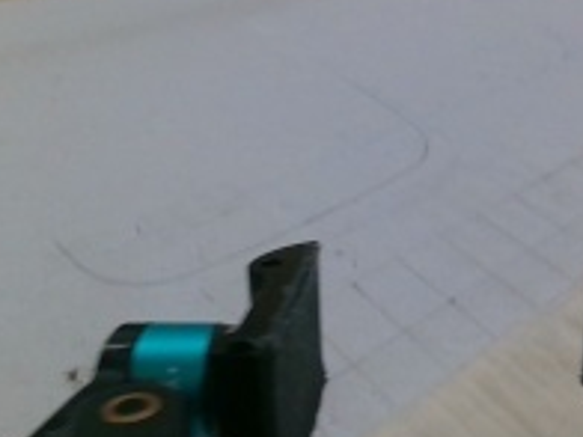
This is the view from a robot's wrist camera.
In this picture, how far from the camera is the point at (379, 40)? No need to be exact.

338 millimeters

Would you say the point at (480, 120) or the point at (171, 185) is farther from the camera?

the point at (480, 120)

depth from camera for the point at (522, 66)
No need to be exact.

319 millimeters

Nearer to camera: the point at (304, 402), or the point at (462, 283)?

the point at (304, 402)

Depth reading at the point at (325, 218)? No need to be exact.

226 millimeters

